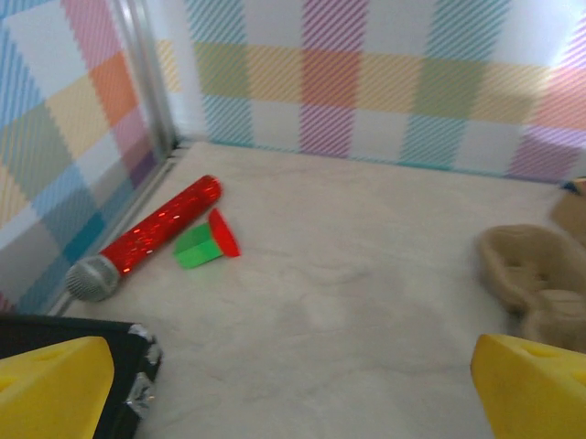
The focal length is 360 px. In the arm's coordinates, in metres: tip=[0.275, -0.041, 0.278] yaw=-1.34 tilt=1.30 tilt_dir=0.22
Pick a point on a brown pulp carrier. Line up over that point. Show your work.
Brown pulp carrier: pixel (536, 278)
Spot straight below the gripper: below the image
Error right in the image ~ 0.293 m
Error up in the image ~ 0.214 m
Image right, in the arm's axes = (cos(yaw), sin(yaw)) = (cos(-1.34), sin(-1.34)) = (0.229, -0.973)
Image up, in the arm's axes = (-sin(yaw), cos(yaw)) = (0.973, 0.229)
Move = error right * image right + error up * image up = 0.293 * (0.229, -0.973) + 0.214 * (0.973, 0.229) = (0.275, -0.236) m
Target = tip + move = (0.275, -0.041) + (0.275, -0.236) = (0.550, -0.277) m
Distance to move = sqrt(0.275**2 + (-0.236)**2) = 0.362 m
Lined up before the move (within 0.02 m)? 0.362 >= 0.02, so no
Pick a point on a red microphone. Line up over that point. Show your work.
Red microphone: pixel (151, 240)
Spot straight below the gripper: below the image
Error right in the image ~ -0.159 m
Error up in the image ~ 0.265 m
Image right, in the arm's axes = (cos(yaw), sin(yaw)) = (cos(-1.34), sin(-1.34)) = (0.229, -0.973)
Image up, in the arm's axes = (-sin(yaw), cos(yaw)) = (0.973, 0.229)
Move = error right * image right + error up * image up = -0.159 * (0.229, -0.973) + 0.265 * (0.973, 0.229) = (0.221, 0.215) m
Target = tip + move = (0.275, -0.041) + (0.221, 0.215) = (0.496, 0.174) m
Distance to move = sqrt(0.221**2 + 0.215**2) = 0.308 m
Lined up before the move (within 0.02 m)? 0.308 >= 0.02, so no
